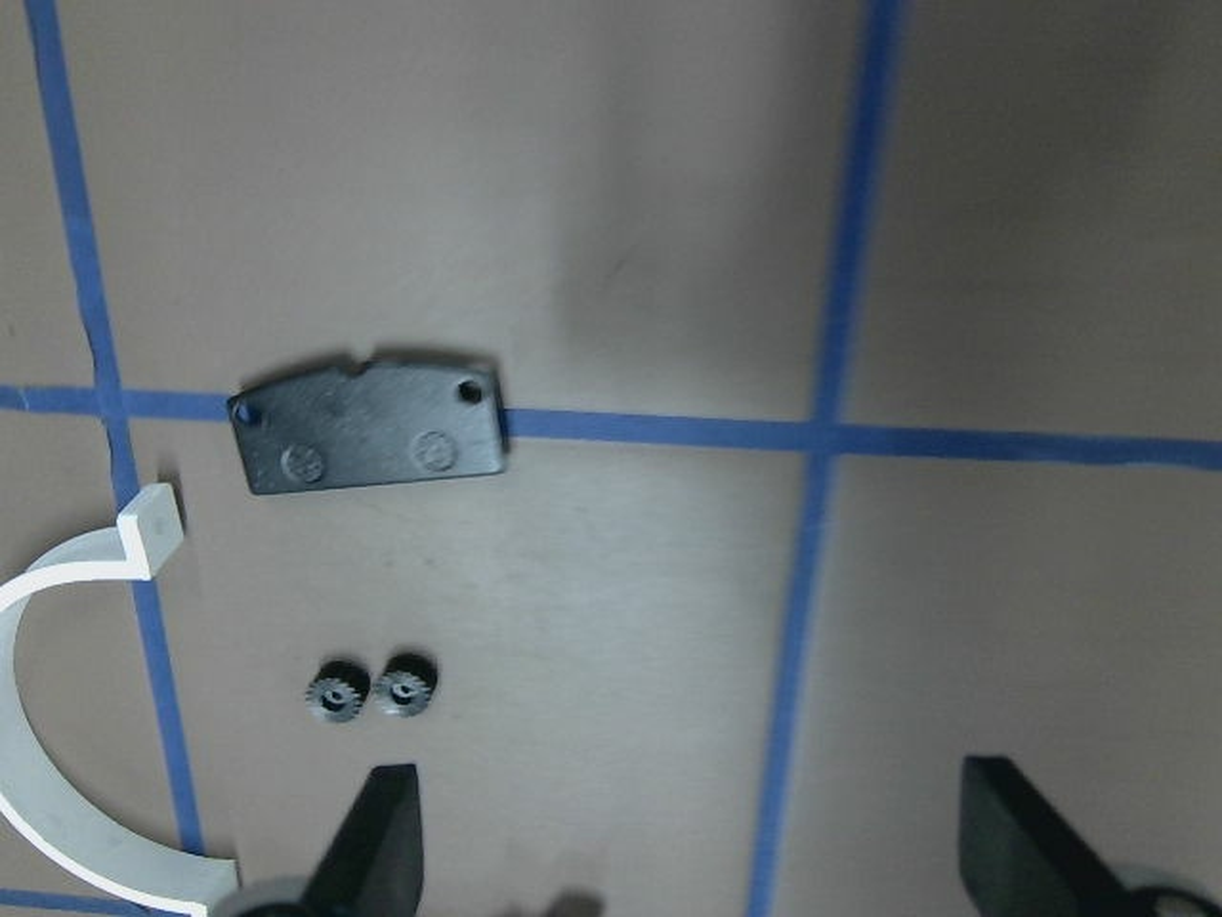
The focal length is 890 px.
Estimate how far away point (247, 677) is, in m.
0.344
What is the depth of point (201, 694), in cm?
34.8
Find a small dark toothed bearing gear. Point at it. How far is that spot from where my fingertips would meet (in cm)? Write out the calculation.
Where the fingertips would meet: pixel (684, 779), depth ≈ 16.0 cm
Small dark toothed bearing gear: pixel (337, 692), depth ≈ 33.6 cm
Ahead = object depth - fingertip depth = 33.6 - 16.0 = 17.6 cm
Right of the fingertips ≈ -11.8 cm
Down from the fingertips ≈ 3.0 cm
Straight-line distance = sqrt(ahead^2 + right^2 + down^2) = sqrt(17.6^2 + (-11.8)^2 + 3.0^2) = 21.4 cm
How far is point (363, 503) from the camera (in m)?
0.312
